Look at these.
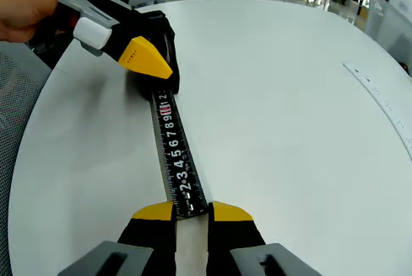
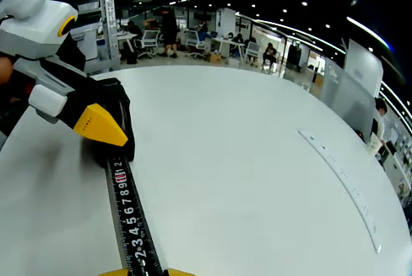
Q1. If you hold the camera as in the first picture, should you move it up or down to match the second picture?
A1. up

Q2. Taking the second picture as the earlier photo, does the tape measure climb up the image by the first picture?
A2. yes

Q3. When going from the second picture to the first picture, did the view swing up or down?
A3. down

